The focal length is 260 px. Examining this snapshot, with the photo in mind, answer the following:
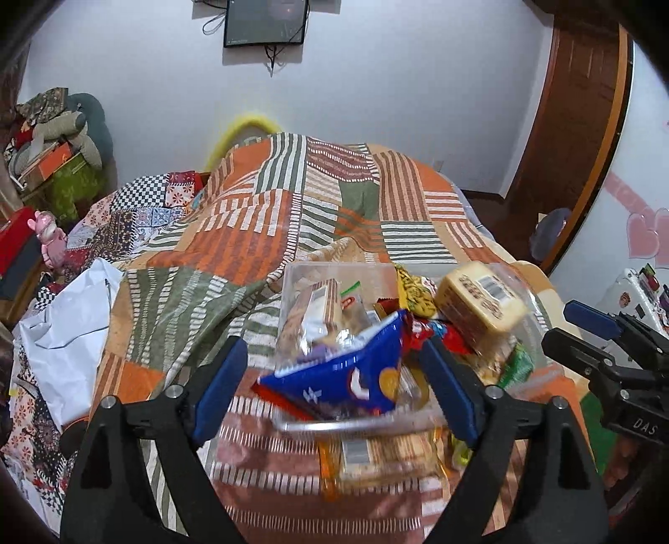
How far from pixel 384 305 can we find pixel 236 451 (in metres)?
0.198

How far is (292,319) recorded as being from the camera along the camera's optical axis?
0.585ft

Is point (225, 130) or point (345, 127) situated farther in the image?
point (345, 127)

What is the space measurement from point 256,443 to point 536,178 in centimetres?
237.0

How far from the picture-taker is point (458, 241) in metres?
0.507

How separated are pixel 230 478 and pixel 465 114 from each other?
2057mm

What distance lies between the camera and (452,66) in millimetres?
1125

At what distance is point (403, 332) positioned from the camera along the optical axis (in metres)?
0.162

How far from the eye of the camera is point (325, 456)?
0.167m

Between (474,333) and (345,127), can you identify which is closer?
(474,333)

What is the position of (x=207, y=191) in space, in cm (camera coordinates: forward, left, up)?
(61.6, 34.8, 21.6)

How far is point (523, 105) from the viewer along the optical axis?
135.1 cm

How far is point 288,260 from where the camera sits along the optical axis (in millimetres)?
399

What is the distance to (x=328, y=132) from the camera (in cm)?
135.6

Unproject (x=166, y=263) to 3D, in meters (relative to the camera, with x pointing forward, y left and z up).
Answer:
(0.263, 0.204, 0.009)

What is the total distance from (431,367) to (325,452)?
5.30 inches

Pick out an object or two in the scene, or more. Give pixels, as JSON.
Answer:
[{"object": "snack bin", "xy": [293, 289]}]

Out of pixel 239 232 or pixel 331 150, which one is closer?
pixel 239 232
